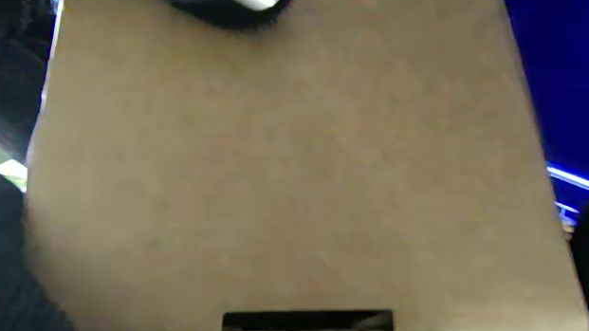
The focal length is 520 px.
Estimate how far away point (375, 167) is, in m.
0.093
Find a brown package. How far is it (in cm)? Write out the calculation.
Position in the image: (289, 197)
Endpoints: (32, 146), (535, 128)
Apparent size = sqrt((535 - 32)^2 + (146 - 128)^2) = 503 px
Physical size ≈ 9.2 cm
Distance = focal length * physical size / apparent size = 520 * 9.2 / 503 = 9.5 cm
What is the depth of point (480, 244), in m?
0.088
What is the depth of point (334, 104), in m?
0.098
